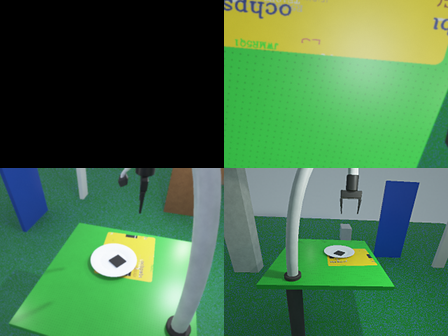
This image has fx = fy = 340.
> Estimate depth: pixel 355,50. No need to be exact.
Approximately 438 millimetres.
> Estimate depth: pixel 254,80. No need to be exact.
Approximately 443 millimetres.
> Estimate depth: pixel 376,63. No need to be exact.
Approximately 450 millimetres.
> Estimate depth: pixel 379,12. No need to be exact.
Approximately 418 millimetres.
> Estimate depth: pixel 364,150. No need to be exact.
Approximately 514 millimetres.
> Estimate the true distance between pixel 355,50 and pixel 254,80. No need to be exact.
Approximately 138 millimetres.
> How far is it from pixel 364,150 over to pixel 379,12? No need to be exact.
Approximately 207 millimetres.
